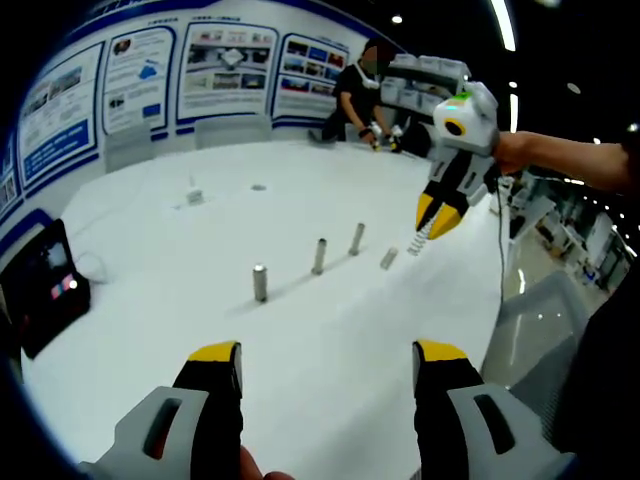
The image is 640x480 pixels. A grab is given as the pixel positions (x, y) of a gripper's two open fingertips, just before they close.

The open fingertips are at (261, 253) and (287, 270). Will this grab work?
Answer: No

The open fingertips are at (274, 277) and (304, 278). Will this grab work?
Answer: No

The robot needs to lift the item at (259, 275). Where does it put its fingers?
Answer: [[244, 284], [276, 286]]

